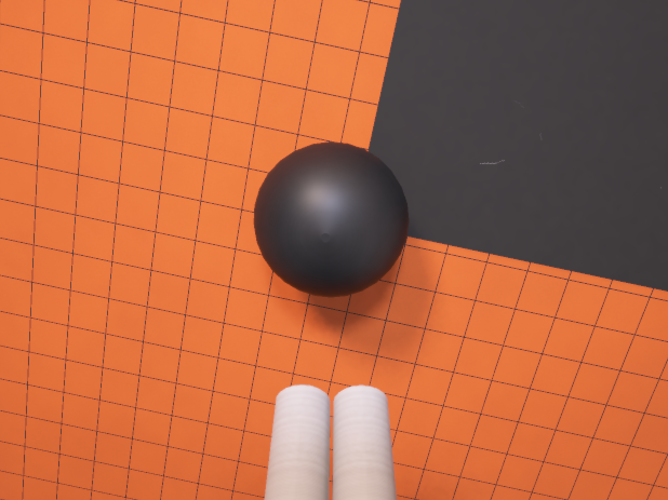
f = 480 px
Between the ball at pixel x=331, y=219 and point x=120, y=463, the more distant from the lens is point x=120, y=463.
Going straight from the ball at pixel x=331, y=219 to point x=29, y=239 covers 15.2 centimetres.
The z-distance from the camera to point x=600, y=126 is 19.3 centimetres.
A straight line from point x=203, y=339 to point x=185, y=291 would be 2.5 centimetres long.
Judging by eye, point x=203, y=339 is 22.6 centimetres from the camera.
